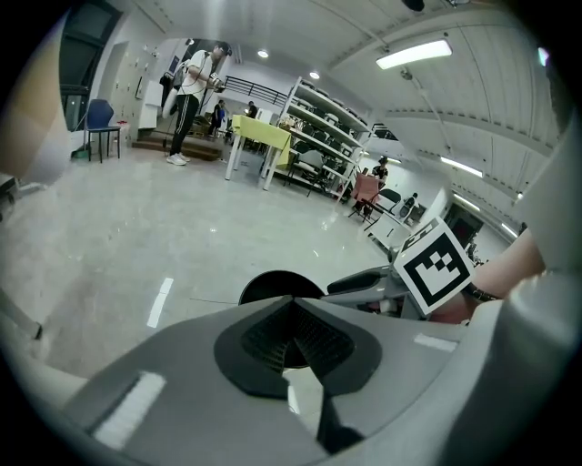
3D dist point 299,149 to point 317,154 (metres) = 0.46
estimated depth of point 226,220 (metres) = 0.89
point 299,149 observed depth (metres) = 2.65
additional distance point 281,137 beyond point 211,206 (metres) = 0.46
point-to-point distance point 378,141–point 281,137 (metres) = 6.07
